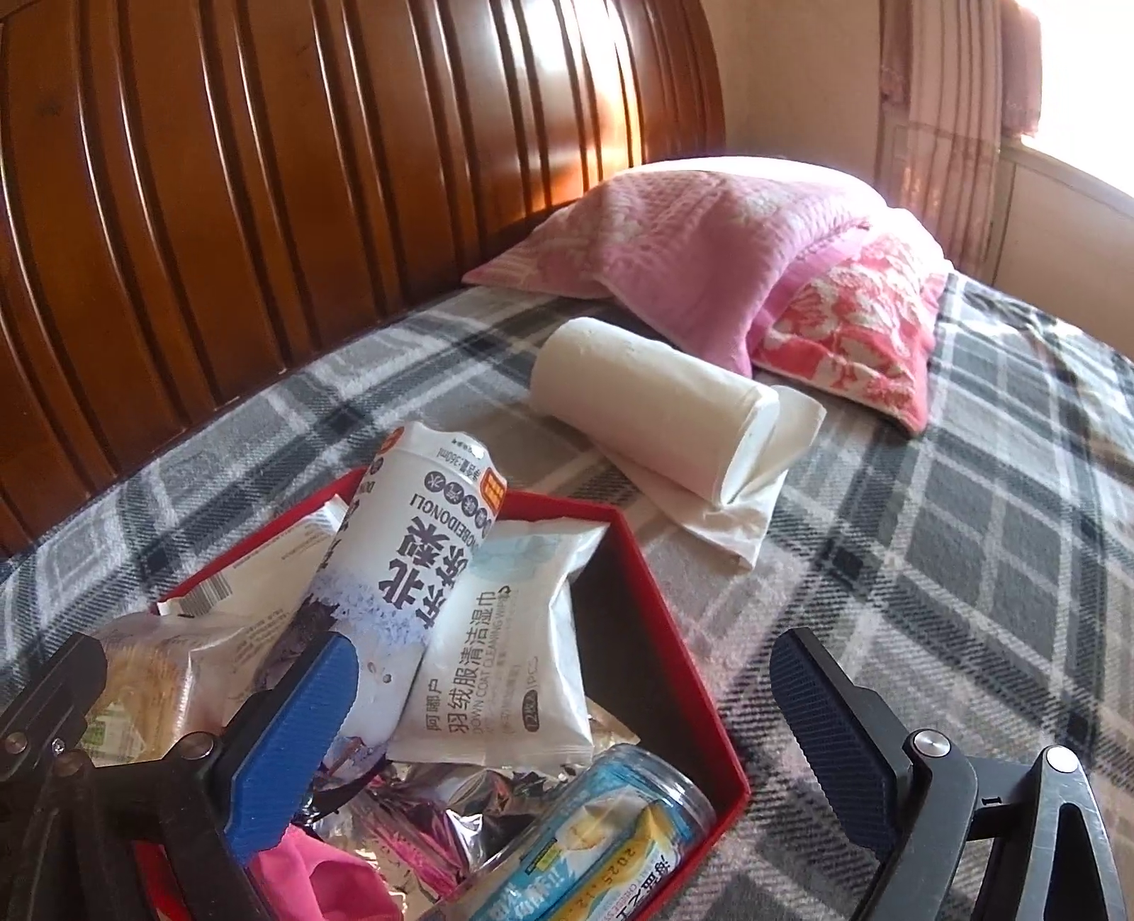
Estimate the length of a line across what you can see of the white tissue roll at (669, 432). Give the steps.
Actual size: about 16.8 cm
Edges: (533, 367), (781, 486)
Size in pixels = sqrt((781 - 533)^2 + (486 - 367)^2) = 275 px
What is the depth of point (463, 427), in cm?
34.0
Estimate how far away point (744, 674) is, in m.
0.213
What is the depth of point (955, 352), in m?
0.427
